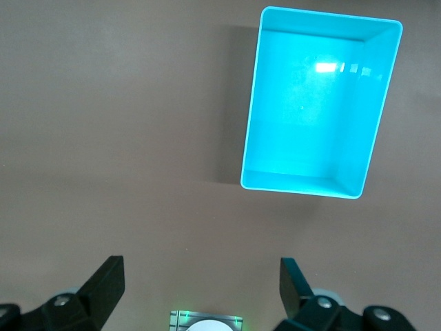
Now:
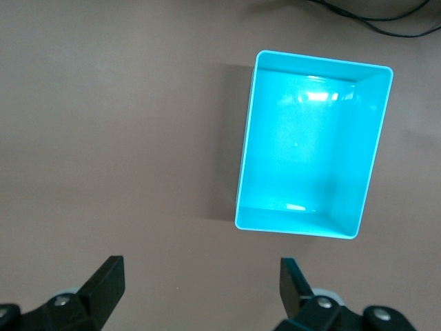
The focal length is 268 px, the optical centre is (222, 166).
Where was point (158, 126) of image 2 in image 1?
[165, 91]
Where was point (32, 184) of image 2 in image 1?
[46, 149]
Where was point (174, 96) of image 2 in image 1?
[180, 60]
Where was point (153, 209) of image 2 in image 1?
[162, 173]
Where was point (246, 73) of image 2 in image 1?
[252, 35]
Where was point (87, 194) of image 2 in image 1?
[99, 158]
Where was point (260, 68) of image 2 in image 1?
[265, 29]
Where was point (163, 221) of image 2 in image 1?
[172, 185]
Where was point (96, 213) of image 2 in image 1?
[108, 177]
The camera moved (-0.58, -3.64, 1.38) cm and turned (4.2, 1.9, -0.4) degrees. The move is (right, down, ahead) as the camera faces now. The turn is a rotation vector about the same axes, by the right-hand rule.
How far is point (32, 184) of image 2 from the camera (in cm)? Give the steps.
Match in image 1: (46, 149)
Lens distortion: small
Corrected for the turn = (46, 149) rotated by (-4.2, -1.9, 0.4) degrees = (33, 167)
Parallax in y = 167 - 184 = -17 px
Pixels from centre = 167 - 166 = 1 px
Depth = (focal length * move down - pixels from centre * move ahead) / parallax = (268 * (-3.64) - 1 * 1.38) / (-17) = (-975.52 - 1.38) / (-17) = -976.9 / (-17) = 57.5 cm
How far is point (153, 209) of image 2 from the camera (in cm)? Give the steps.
Match in image 1: (162, 173)
Lens distortion: small
Corrected for the turn = (162, 173) rotated by (-4.2, -1.9, 0.4) degrees = (152, 192)
Parallax in y = 192 - 209 = -17 px
Pixels from centre = 192 - 166 = 26 px
Depth = (focal length * move down - pixels from centre * move ahead) / parallax = (268 * (-3.64) - 26 * 1.38) / (-17) = (-975.52 - 35.88) / (-17) = -1011.4 / (-17) = 59.5 cm
